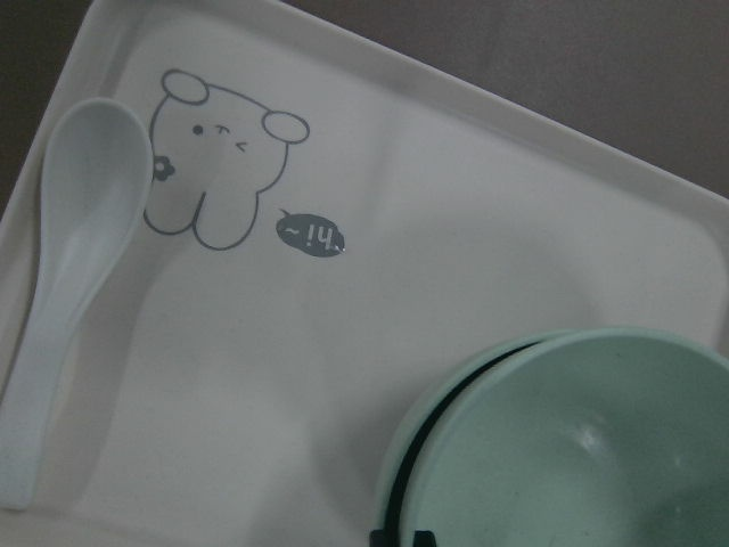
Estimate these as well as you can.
point (211,501) depth value (centimetres): 20.4
point (598,235) depth value (centimetres): 24.1
point (468,66) depth value (centimetres): 23.4
point (250,202) depth value (centimetres): 21.1
point (19,172) depth value (centimetres): 19.6
point (139,356) depth value (centimetres): 20.1
